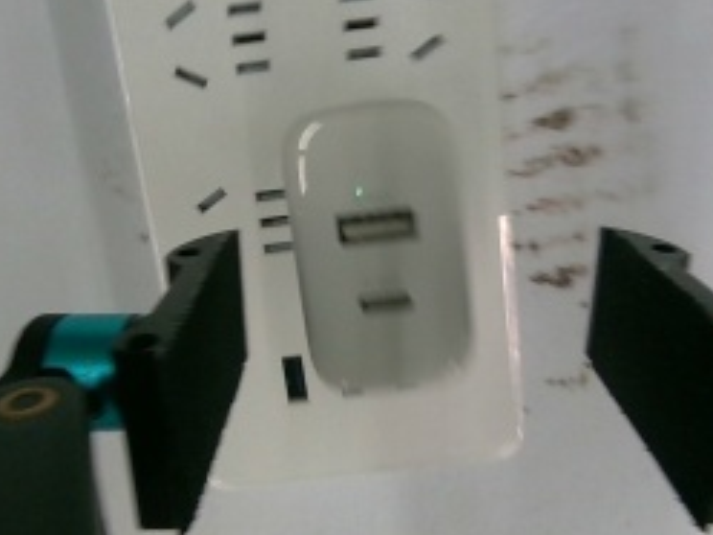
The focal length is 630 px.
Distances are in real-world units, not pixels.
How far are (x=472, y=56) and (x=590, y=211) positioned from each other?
0.06 meters

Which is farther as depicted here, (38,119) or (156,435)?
(38,119)

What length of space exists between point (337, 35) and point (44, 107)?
8.6 cm

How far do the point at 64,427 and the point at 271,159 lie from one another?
9.2 centimetres

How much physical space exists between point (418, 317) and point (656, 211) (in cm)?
8.0

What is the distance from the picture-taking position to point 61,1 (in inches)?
6.30

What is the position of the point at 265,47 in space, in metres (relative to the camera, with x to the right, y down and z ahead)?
(-0.020, -0.049, 0.138)

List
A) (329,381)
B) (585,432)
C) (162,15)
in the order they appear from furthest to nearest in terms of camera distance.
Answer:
(585,432), (329,381), (162,15)

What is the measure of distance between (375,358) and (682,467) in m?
0.08

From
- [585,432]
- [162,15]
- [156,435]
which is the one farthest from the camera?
[585,432]

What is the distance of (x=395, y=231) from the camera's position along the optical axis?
0.15 m

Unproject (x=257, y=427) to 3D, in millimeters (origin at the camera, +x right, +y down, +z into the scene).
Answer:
(-25, 41, 162)

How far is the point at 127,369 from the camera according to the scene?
0.229ft

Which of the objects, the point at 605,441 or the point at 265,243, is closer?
the point at 265,243

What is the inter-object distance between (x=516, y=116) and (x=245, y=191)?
0.255 feet

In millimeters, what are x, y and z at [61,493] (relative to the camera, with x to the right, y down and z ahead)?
(-25, 19, 55)

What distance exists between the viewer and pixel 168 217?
147 millimetres

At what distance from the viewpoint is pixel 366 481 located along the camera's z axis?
19.9cm

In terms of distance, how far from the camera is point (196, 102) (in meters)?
0.14

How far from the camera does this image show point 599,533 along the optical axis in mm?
206

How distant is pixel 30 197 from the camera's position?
0.17 meters

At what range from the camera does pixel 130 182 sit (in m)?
0.17
